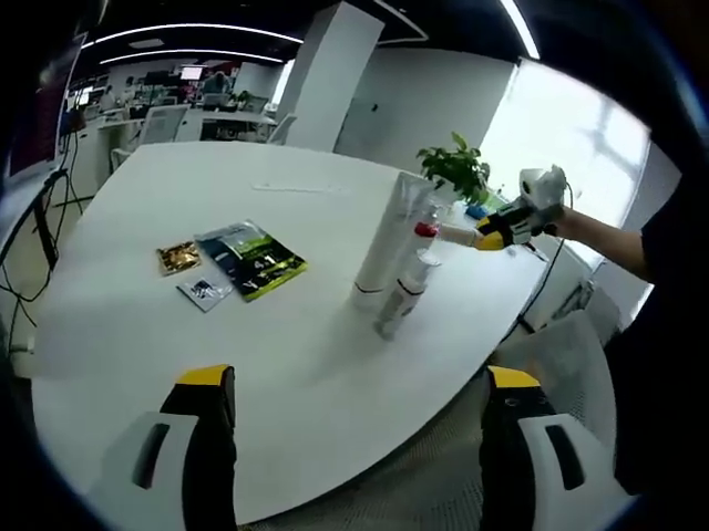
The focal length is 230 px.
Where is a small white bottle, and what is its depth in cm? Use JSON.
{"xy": [410, 287], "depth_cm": 24.4}
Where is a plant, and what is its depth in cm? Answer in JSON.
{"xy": [459, 166], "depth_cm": 93.1}
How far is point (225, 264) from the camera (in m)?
0.287
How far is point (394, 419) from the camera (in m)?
0.202
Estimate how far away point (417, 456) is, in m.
0.183
